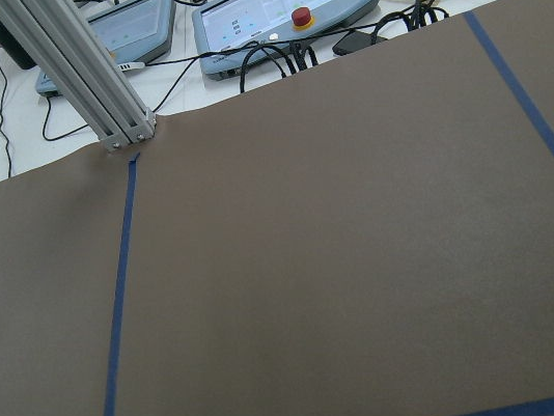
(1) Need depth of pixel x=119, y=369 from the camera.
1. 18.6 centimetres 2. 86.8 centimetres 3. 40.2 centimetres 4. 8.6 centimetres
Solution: 3.
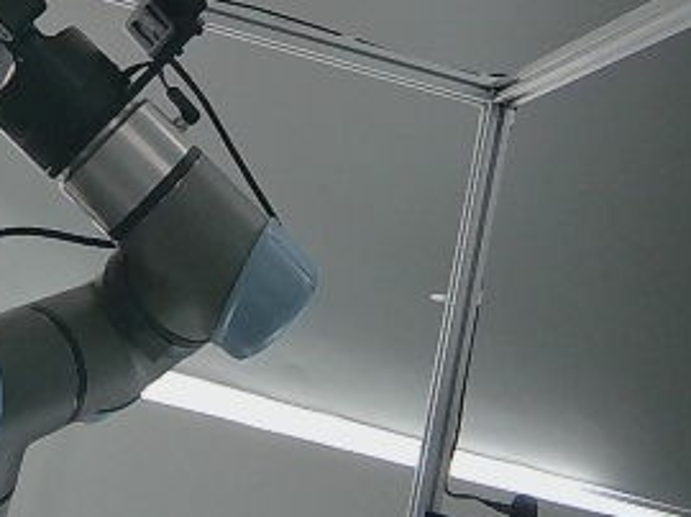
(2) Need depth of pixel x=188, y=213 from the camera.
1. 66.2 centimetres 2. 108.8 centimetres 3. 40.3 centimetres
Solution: 1.
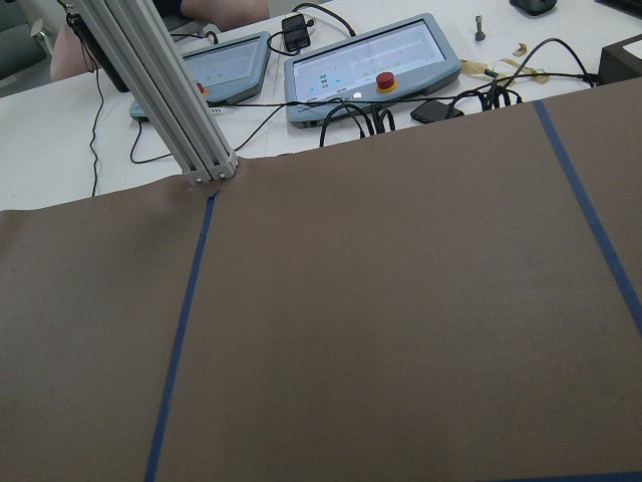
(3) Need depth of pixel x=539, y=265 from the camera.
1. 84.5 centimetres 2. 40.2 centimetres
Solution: 2.
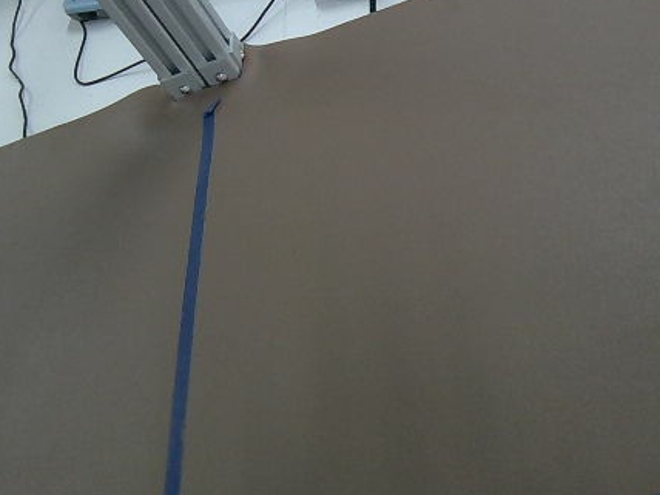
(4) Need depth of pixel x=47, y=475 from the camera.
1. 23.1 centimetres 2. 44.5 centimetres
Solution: 2.
